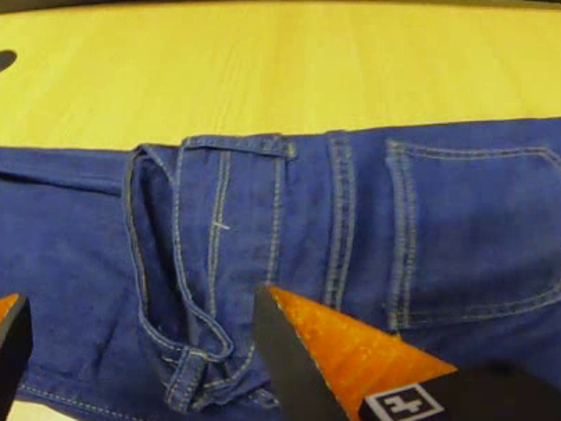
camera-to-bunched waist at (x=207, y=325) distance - 0.217 metres
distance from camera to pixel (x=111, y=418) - 0.197 metres
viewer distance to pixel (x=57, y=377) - 0.209 metres
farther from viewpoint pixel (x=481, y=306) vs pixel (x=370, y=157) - pixel (x=370, y=157)
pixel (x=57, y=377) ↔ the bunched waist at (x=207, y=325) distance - 0.090 metres
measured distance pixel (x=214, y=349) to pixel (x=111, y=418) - 0.068 metres
